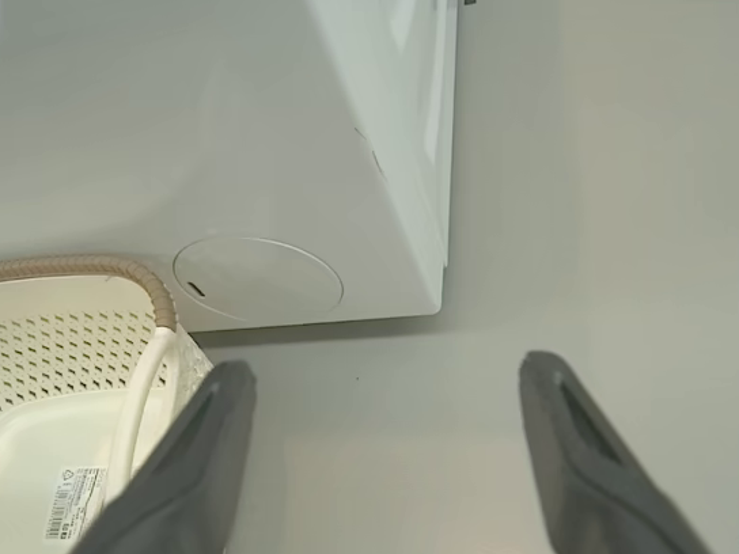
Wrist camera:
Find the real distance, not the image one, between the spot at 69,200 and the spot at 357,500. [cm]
approx 25.2 cm

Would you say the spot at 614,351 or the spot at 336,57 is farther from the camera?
Probably the spot at 614,351.

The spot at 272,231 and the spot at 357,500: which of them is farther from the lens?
The spot at 357,500, I'd say.

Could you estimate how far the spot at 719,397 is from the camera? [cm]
It's roughly 40.2 cm from the lens.

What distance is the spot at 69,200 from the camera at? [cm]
36.6 cm from the camera.

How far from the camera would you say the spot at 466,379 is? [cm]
Roughly 45.6 cm.

